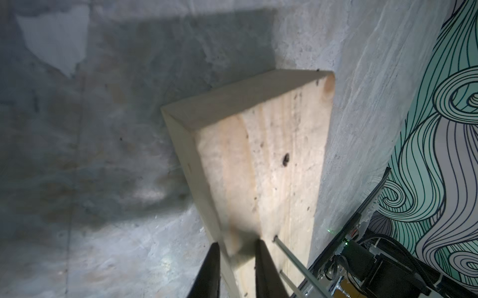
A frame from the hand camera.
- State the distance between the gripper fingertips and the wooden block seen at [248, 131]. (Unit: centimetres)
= 6.7
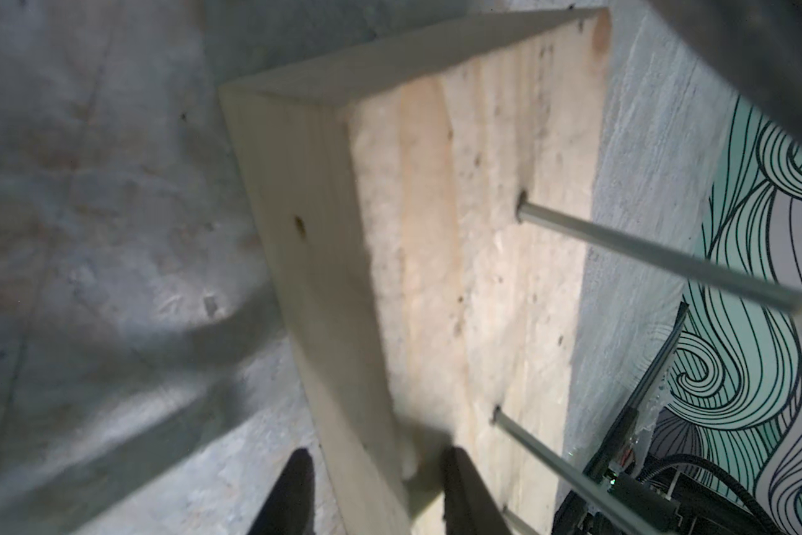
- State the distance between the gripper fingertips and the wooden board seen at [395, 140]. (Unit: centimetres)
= 7.3
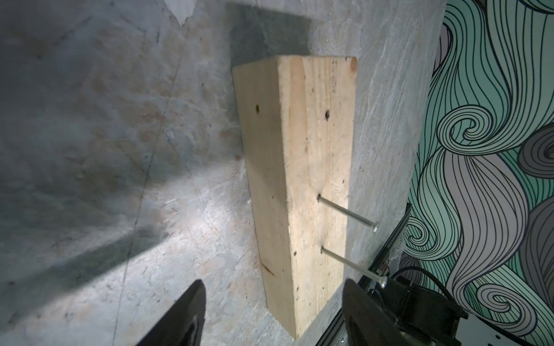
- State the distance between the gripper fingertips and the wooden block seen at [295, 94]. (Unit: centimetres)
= 9.1
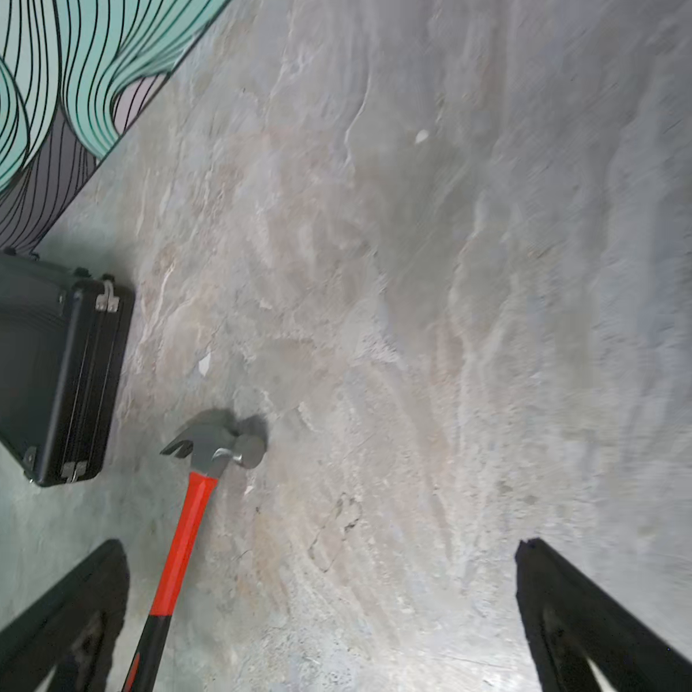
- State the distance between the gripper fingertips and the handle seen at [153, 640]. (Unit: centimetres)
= 28.1
